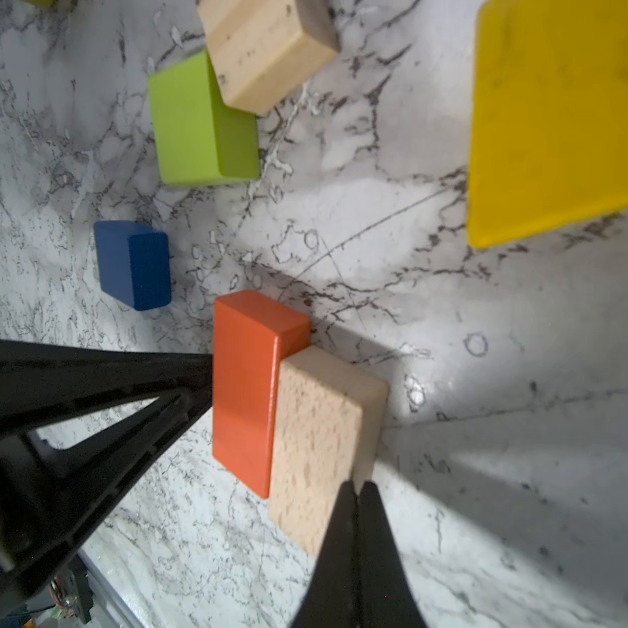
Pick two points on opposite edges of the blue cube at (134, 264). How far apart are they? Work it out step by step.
Actual size: about 3.1 cm
Edge pixels: (98, 267), (168, 262)
Size in the image = sqrt((168 - 98)^2 + (267 - 262)^2) = 70 px
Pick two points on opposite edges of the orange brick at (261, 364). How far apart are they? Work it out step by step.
Actual size: about 6.3 cm
Edge pixels: (258, 494), (263, 295)
Size in the image = sqrt((263 - 258)^2 + (494 - 295)^2) = 199 px
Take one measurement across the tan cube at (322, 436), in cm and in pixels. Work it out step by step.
Actual size: about 5.8 cm
Edge pixels: (301, 546), (338, 358)
Size in the image = sqrt((338 - 301)^2 + (546 - 358)^2) = 192 px
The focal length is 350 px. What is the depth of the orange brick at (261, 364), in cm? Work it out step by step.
Depth = focal length * actual size / size in the image = 350 * 6.3 / 199 = 11.1 cm
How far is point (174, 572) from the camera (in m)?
0.216
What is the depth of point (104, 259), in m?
0.146
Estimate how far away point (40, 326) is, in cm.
26.6
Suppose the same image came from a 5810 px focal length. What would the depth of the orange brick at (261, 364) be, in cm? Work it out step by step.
Depth = focal length * actual size / size in the image = 5810 * 6.3 / 199 = 183.9 cm
